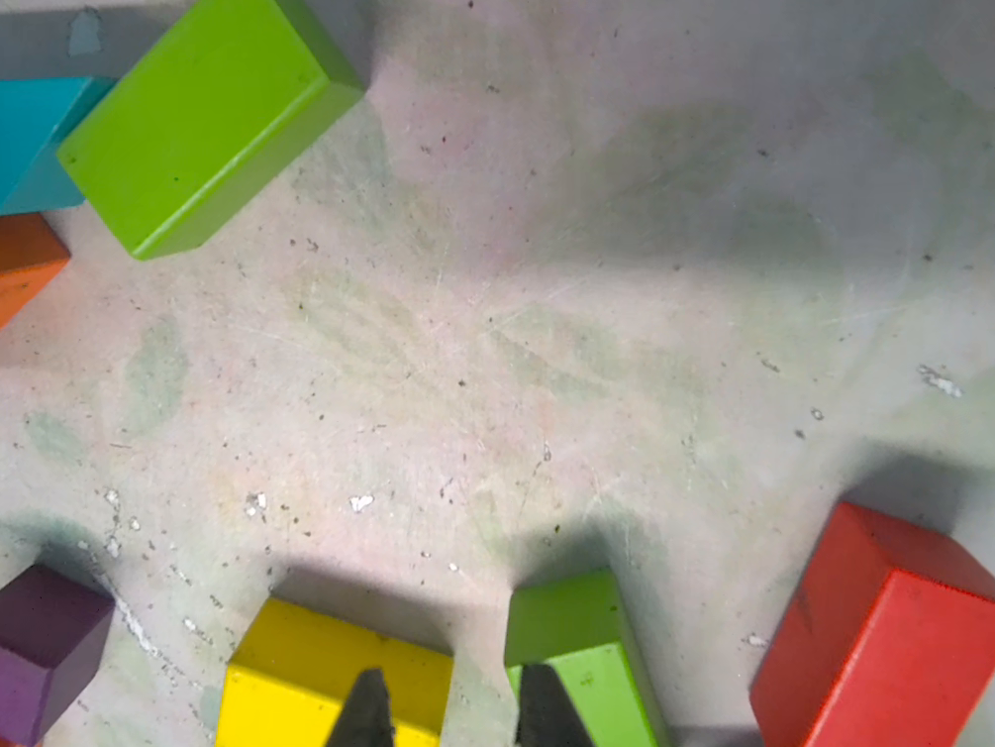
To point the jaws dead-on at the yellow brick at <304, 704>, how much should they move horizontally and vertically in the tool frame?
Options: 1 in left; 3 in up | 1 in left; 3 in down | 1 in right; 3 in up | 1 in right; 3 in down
1 in left; 3 in down
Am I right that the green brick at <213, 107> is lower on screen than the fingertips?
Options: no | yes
no
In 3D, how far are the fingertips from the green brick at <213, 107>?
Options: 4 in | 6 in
4 in
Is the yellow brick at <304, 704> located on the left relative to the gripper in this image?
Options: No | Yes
Yes
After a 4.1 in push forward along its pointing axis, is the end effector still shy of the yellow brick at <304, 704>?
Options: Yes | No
No
